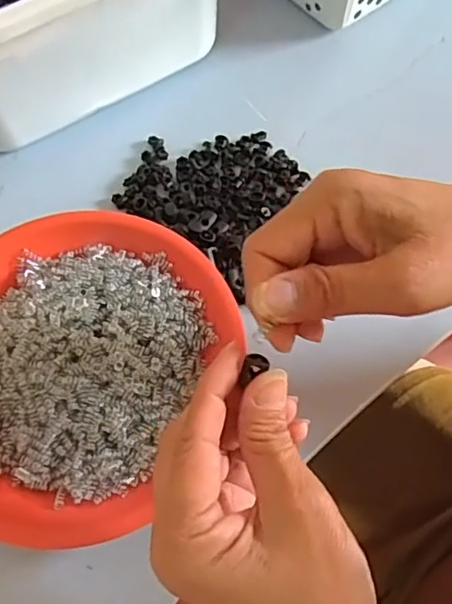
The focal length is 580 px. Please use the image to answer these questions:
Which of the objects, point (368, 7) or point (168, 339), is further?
point (368, 7)

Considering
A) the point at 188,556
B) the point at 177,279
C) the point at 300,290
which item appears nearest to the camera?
the point at 188,556

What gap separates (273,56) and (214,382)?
12.44 inches

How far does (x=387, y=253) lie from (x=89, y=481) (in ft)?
0.655

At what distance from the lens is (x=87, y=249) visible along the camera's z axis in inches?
14.80

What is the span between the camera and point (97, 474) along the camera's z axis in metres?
0.319

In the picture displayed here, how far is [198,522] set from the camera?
21.5 centimetres

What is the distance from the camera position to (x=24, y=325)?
13.13 inches

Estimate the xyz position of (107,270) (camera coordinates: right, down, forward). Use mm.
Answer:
(-75, -21, 364)

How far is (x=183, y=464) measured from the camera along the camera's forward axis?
22.5 cm

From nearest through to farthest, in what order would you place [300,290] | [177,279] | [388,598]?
[300,290] → [177,279] → [388,598]

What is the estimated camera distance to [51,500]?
319 millimetres

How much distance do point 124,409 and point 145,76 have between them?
25.9 centimetres

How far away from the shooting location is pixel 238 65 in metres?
0.456

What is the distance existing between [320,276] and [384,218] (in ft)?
0.111

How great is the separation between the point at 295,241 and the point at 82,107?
0.262 m

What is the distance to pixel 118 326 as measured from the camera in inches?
13.62

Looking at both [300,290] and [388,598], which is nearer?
[300,290]

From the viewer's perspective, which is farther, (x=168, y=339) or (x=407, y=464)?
(x=407, y=464)

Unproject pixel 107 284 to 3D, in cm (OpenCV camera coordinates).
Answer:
(-7.4, -1.1, 35.9)

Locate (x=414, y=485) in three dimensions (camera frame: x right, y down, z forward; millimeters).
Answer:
(147, 142, 467)

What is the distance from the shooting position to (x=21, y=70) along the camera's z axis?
0.369 m

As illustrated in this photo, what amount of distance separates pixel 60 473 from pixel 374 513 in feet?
0.859
